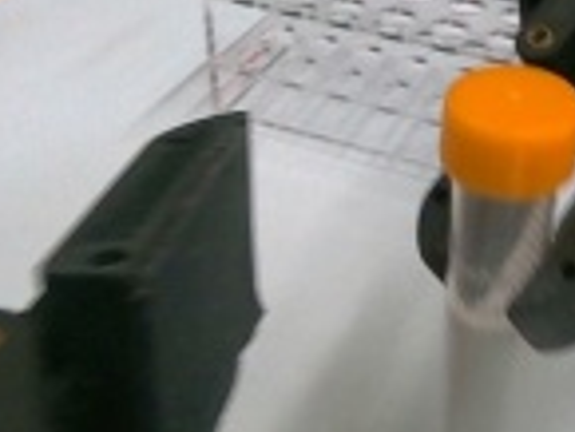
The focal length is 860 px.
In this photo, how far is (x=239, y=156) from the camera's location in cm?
9.6

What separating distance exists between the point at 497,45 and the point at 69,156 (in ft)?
0.673

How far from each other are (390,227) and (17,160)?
173mm

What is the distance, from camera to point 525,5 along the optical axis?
0.576 feet

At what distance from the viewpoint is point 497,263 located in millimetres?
134

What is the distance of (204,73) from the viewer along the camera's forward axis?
46.8 centimetres

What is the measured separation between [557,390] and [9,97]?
303mm

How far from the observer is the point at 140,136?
1.390 feet

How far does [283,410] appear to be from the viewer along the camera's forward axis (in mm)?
301

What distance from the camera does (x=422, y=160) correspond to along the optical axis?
0.400 m

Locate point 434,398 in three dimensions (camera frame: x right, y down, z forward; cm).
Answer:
(5.2, 6.3, 30.2)

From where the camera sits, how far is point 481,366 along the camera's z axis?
0.151 meters

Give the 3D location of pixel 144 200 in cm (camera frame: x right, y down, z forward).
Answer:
(-1.3, -0.2, 8.7)

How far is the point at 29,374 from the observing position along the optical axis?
0.071m

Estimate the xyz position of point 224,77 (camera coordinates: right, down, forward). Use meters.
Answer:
(-0.029, -0.068, 0.424)
